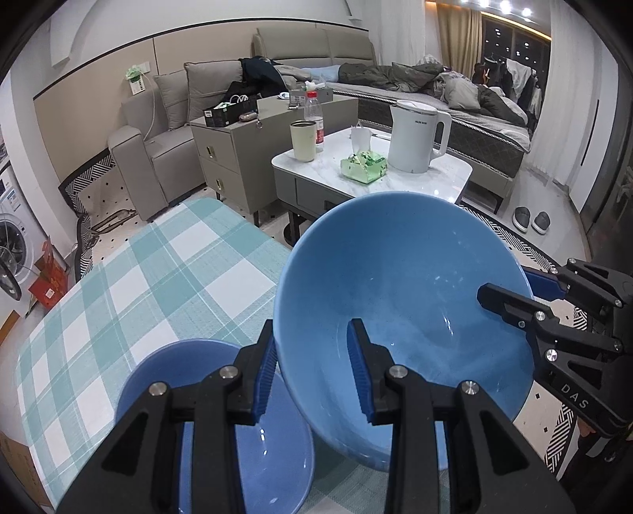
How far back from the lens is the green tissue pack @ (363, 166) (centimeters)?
Somewhere near 62.0 centimeters.
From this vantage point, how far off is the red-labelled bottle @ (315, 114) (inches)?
28.1 inches.
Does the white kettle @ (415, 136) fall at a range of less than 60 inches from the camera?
yes
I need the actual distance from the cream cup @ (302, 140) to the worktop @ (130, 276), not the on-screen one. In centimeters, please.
~61.0 centimeters
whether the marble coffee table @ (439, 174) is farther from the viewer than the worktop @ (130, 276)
yes
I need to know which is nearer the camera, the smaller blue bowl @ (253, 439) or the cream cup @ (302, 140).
The smaller blue bowl is closer.
